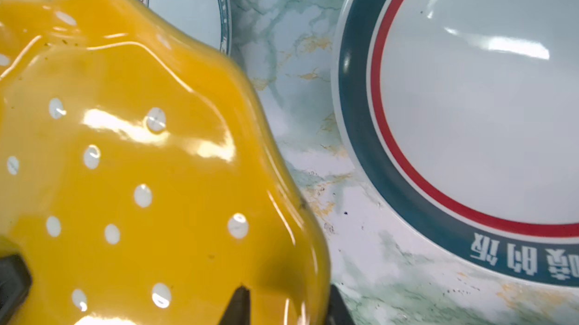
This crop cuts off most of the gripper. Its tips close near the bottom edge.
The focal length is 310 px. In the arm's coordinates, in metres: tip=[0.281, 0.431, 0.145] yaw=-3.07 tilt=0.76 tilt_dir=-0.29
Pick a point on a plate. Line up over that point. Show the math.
Plate: pixel (109, 168)
Where the gripper would land: (275, 303)
Error right in the picture ≈ -0.075 m
Error up in the picture ≈ 0.027 m
Picture right, in the arm's axes = (cos(yaw), sin(yaw)) = (cos(-3.07), sin(-3.07)) = (-0.997, -0.072)
Picture up, in the arm's axes = (-sin(yaw), cos(yaw)) = (0.072, -0.997)
Move = error right × picture right + error up × picture up = -0.075 × (-0.997, -0.072) + 0.027 × (0.072, -0.997) = (0.077, -0.022) m
Target = tip + move = (0.281, 0.431) + (0.077, -0.022) = (0.358, 0.409) m
Distance to move = √(0.077² + (-0.022)²) = 0.080 m
Lined up already (within 0.02 m)? 0.080 ≥ 0.02, so no
